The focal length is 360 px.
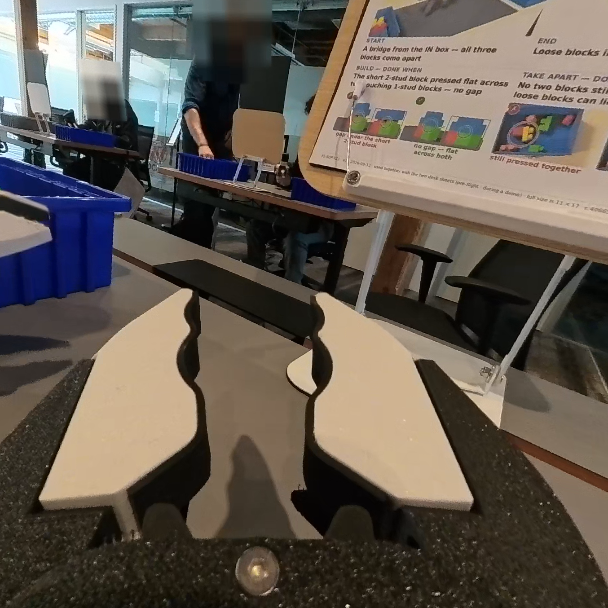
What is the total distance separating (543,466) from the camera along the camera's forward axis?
289mm

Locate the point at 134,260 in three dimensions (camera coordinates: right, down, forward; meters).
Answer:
(-0.256, -0.064, 0.507)

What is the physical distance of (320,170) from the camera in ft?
1.168

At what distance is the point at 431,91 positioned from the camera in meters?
0.320

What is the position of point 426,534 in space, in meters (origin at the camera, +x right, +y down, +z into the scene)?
(0.018, 0.036, 0.057)

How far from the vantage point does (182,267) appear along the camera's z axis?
516 mm

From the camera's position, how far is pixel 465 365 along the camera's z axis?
0.413 meters

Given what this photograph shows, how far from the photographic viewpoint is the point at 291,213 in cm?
183.2

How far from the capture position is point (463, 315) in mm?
1651

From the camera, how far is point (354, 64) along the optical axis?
349mm

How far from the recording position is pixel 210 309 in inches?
15.99

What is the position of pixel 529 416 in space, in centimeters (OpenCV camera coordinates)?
(20.0, 10.4, 35.7)
